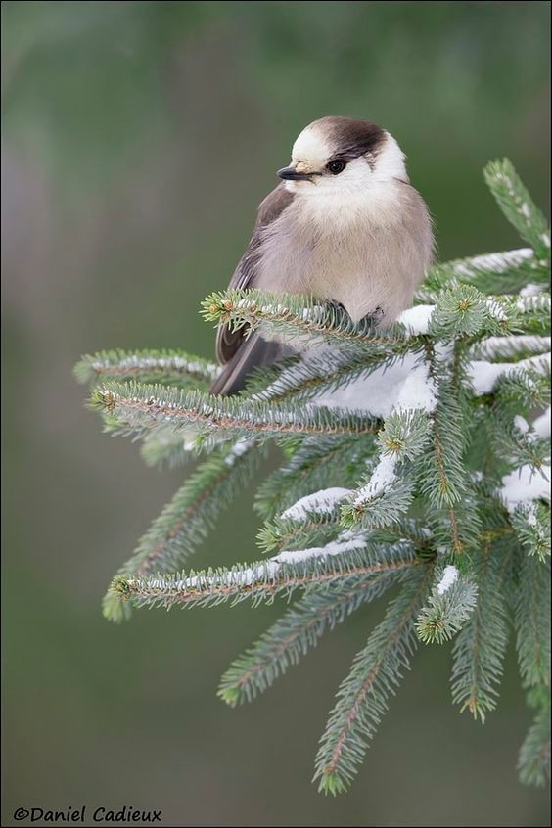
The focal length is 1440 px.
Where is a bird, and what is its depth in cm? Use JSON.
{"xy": [332, 237], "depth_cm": 75.4}
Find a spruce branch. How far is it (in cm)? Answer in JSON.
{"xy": [266, 575], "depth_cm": 66.0}
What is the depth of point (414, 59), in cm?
92.3
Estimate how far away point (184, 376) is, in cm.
82.2
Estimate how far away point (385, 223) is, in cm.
75.5
